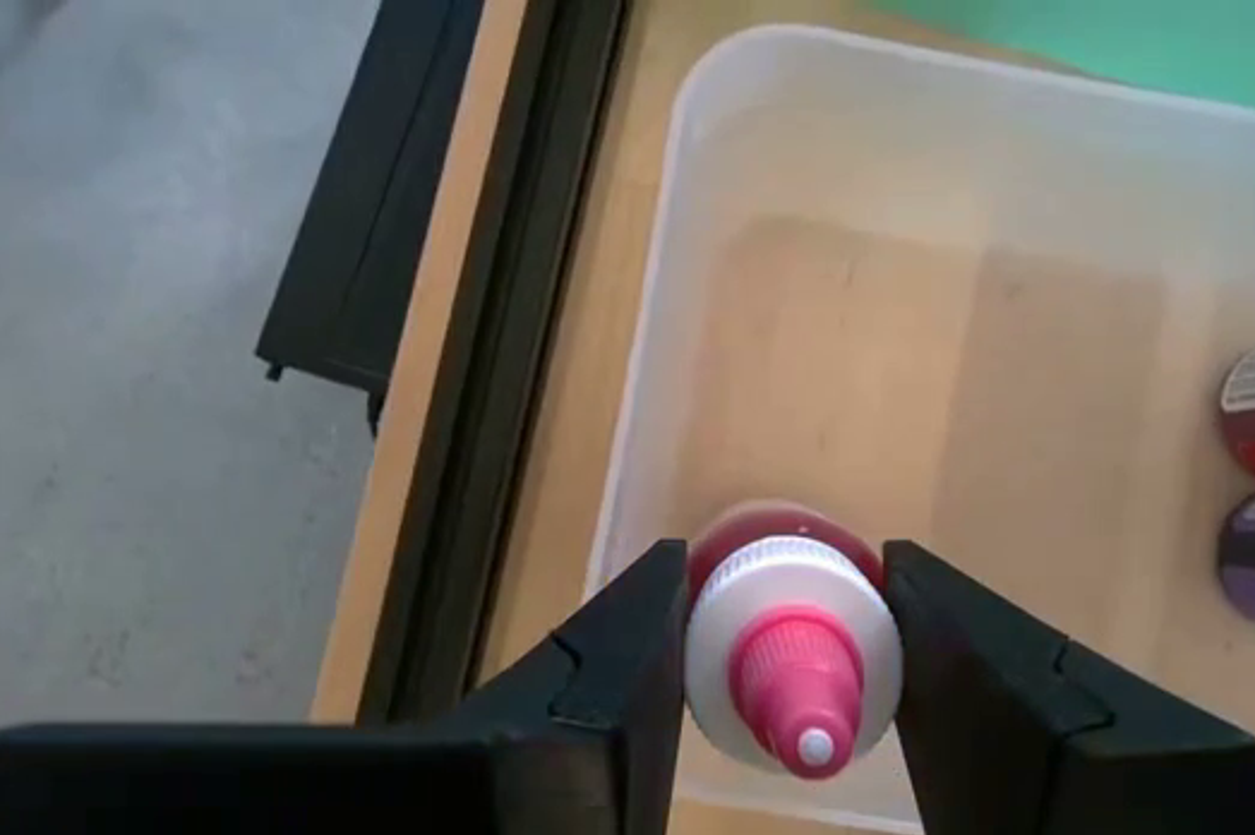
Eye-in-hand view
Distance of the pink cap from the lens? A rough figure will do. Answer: Close to 3 in.
